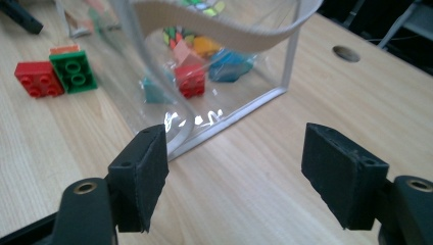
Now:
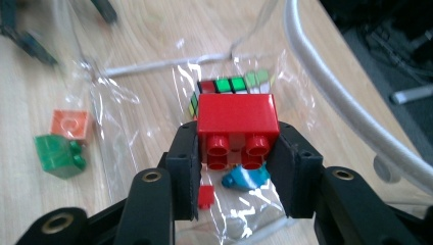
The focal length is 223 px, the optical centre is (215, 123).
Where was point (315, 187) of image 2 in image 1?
on the gripper
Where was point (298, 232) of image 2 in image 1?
[292, 101]
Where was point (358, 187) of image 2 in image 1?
on the gripper
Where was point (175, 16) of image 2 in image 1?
out of view
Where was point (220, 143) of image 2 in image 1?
moved
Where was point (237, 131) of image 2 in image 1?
moved
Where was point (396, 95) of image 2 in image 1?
hidden
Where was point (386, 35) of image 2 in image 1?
hidden
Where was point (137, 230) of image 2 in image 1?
on the gripper
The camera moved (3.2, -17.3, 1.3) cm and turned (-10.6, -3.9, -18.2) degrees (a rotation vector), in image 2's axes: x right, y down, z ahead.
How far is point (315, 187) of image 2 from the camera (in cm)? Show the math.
In image 1: it moves with the camera, so can't triangulate
Depth: about 7.0 cm
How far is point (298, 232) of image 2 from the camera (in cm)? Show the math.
In image 1: (292, 101)
Lens distortion: small
Without the rotation = (292, 101) rotated by (10.6, 3.9, 18.2) degrees = (321, 87)
Shift in y = 87 - 232 = -145 px
Pixels from centre = 87 - 123 = -36 px
Depth = (focal length * move down - pixels from centre * move ahead) / shift = (223 * (-17.3) - (-36) * 1.3) / (-145) = (-3857.9 - (-46.8)) / (-145) = -3811.1 / (-145) = 26.3 cm
